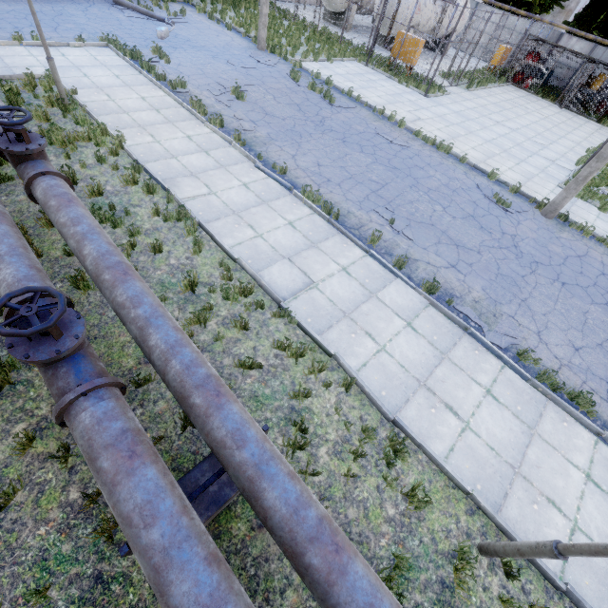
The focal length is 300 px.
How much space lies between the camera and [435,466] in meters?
4.95

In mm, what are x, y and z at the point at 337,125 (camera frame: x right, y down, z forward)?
(1438, -7594, 12961)

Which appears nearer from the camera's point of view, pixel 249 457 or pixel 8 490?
pixel 249 457

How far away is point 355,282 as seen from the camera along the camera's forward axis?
23.7ft

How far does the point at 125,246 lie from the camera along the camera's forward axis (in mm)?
6480

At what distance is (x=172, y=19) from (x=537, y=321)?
23869mm

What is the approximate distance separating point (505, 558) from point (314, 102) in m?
16.5

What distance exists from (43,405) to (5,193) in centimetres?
538

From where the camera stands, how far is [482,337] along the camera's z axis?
6770 mm

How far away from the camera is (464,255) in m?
8.89

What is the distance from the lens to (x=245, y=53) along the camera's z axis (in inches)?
653

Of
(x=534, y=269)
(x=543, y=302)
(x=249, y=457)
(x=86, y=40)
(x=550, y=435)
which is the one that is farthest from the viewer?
(x=86, y=40)

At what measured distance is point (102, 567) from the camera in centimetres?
348

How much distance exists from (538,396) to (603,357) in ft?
9.12

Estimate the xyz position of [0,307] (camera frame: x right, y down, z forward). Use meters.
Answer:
(-3.12, 0.03, 3.12)

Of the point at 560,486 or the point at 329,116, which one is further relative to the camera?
the point at 329,116

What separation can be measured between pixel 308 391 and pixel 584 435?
18.3ft

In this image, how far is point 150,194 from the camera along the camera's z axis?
7.66 m

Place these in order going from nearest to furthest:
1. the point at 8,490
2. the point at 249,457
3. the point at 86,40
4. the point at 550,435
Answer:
the point at 249,457, the point at 8,490, the point at 550,435, the point at 86,40

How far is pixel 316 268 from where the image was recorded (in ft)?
23.7

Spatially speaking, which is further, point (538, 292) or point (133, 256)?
point (538, 292)

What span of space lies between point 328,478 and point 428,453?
173 cm

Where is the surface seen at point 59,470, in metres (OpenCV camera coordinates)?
(-3.17, 2.16, 3.94)
